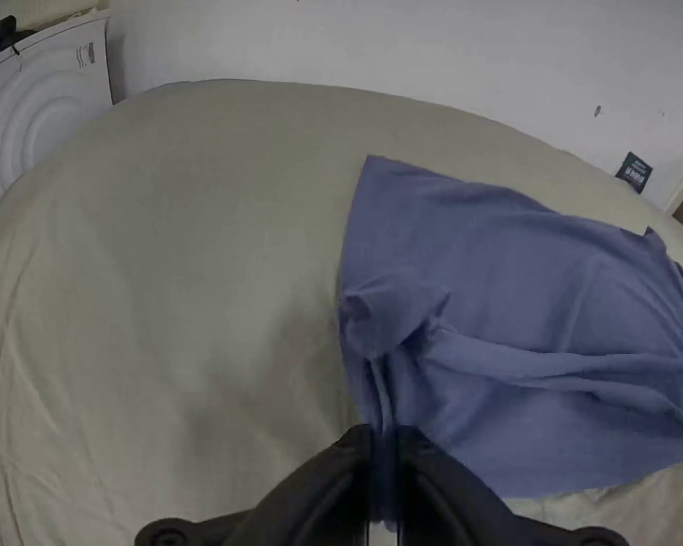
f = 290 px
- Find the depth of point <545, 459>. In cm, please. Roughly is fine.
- I'd estimate 12cm.
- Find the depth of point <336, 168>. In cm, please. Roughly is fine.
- I'd estimate 32cm.
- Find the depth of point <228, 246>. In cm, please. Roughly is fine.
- I'd estimate 22cm.
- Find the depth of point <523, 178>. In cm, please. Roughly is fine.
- I'd estimate 40cm.
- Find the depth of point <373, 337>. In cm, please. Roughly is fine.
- I'd estimate 16cm.
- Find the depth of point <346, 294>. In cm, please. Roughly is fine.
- I'd estimate 19cm.
